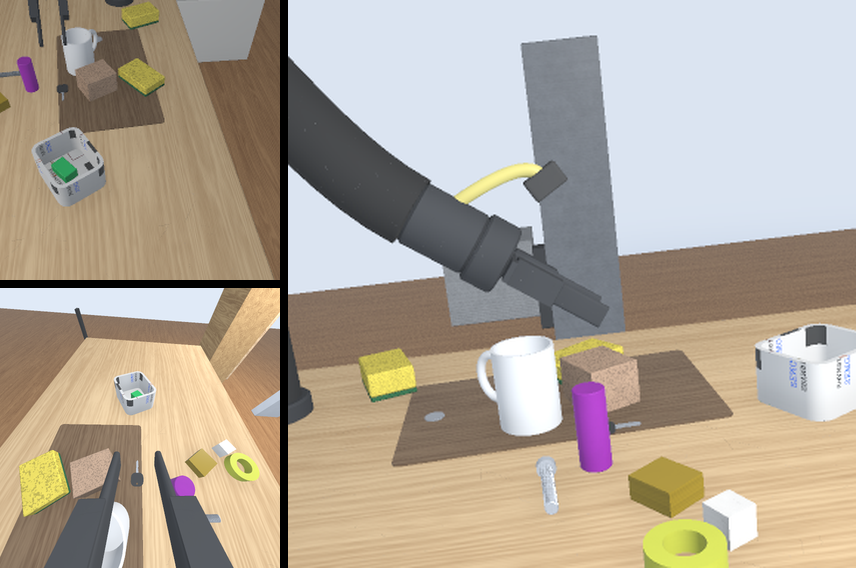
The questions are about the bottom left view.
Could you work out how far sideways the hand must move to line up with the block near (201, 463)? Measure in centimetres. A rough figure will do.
14 centimetres to the right
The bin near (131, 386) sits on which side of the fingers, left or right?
left
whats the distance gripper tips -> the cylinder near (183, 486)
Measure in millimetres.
89 millimetres
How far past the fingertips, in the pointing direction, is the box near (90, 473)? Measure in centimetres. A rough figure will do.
4 centimetres
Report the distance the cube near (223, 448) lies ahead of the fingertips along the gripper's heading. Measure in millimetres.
101 millimetres
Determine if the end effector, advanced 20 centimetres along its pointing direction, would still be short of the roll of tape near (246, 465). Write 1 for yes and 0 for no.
0
